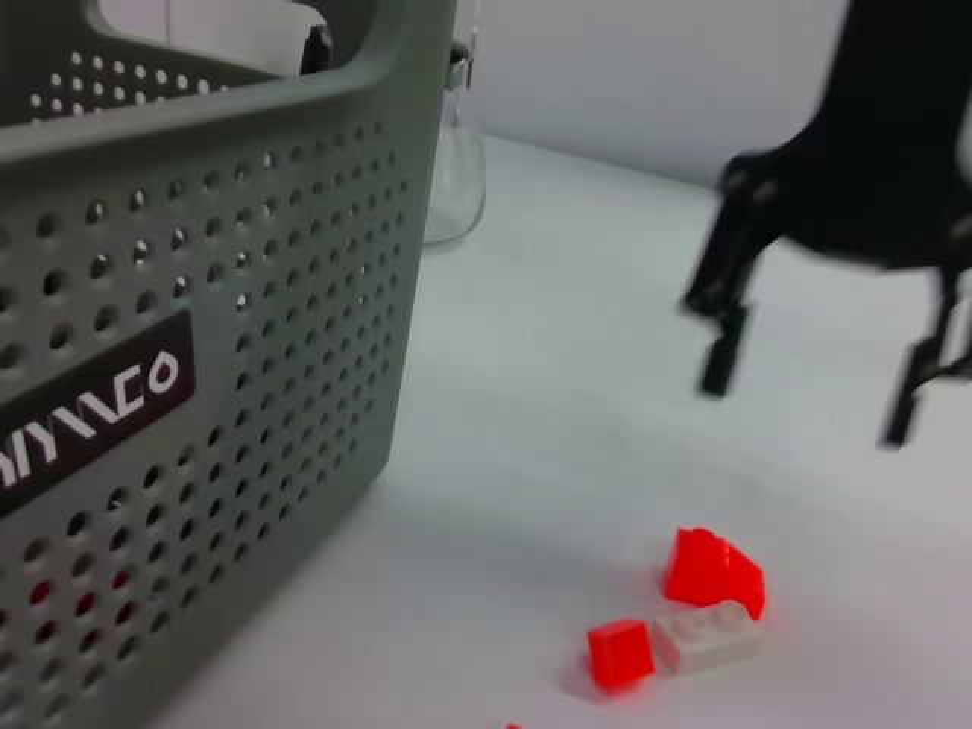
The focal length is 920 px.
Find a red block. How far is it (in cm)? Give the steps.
Location: (714, 570)
Edges: (670, 561), (764, 581)
Apparent span = √((764 - 670)² + (581 - 561)²) = 96 px
Actual span ≈ 3.1 cm
Distance = focal length · actual span / apparent span = 920 · 3.1 / 96 = 29.7 cm
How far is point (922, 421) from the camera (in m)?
0.45
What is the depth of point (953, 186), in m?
0.26
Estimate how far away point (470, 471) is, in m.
0.36
